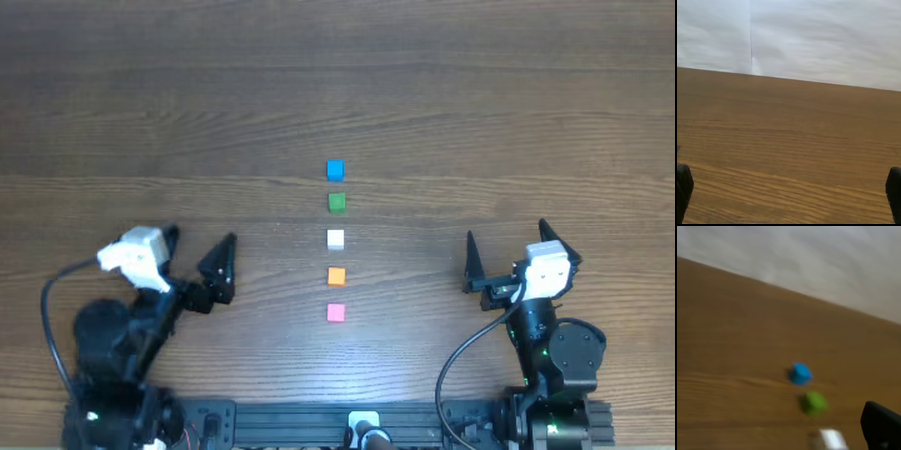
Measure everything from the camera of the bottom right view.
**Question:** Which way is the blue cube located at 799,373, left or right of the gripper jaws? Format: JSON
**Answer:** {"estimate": "right"}

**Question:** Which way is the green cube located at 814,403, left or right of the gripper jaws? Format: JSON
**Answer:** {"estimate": "right"}

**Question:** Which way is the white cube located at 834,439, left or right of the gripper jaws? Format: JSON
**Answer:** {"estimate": "right"}

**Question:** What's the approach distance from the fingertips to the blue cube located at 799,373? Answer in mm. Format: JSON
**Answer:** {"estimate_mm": 222}

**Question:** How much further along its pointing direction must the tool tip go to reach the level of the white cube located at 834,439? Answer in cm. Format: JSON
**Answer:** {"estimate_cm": 12.3}

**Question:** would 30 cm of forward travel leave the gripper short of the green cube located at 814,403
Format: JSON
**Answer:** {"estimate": false}

